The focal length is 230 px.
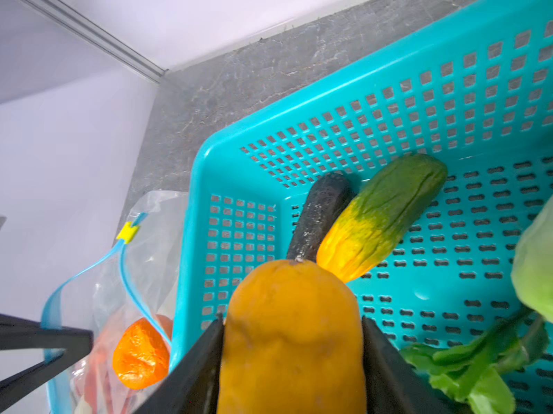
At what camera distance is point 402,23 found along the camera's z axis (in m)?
0.236

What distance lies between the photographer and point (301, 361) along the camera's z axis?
0.071 metres

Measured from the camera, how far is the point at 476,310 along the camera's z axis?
6.30 inches

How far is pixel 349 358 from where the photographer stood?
0.075m

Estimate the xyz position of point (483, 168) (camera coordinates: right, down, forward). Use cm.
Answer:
(16.1, -2.8, 17.0)

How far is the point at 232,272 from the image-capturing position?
9.08 inches

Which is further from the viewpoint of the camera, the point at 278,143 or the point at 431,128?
the point at 278,143

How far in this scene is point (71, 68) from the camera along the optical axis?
54.3 cm

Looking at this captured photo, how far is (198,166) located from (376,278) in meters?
0.191

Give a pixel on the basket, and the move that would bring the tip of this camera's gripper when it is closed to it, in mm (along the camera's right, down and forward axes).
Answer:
(350, 107), offset (47, -112, 61)

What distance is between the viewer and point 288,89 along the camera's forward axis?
322 mm

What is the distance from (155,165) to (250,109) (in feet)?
0.958

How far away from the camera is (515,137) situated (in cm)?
15.4

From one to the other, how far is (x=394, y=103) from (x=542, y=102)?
86 millimetres

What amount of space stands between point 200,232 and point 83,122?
566mm

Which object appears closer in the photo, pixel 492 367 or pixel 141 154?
pixel 492 367

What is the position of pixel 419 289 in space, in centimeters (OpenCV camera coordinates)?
(11.7, 6.3, 18.4)

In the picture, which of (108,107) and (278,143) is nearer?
(278,143)
